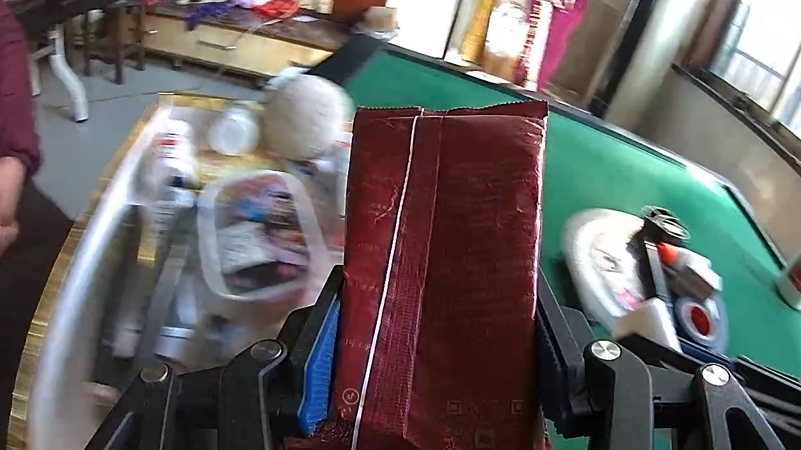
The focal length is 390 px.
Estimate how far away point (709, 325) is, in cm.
29.1
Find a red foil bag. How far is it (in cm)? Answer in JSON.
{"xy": [436, 449], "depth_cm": 7.9}
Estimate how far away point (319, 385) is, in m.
0.077
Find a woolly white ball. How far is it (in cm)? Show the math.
Position in the image: (308, 111)
Endpoints: (286, 158), (321, 77)
Size in the image = sqrt((321 - 286)^2 + (158 - 77)^2) = 88 px
Actual size ≈ 6.3 cm
Distance from the camera = focal length * actual size / size in the image = 390 * 6.3 / 88 = 27.9 cm
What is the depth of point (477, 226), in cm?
10.2
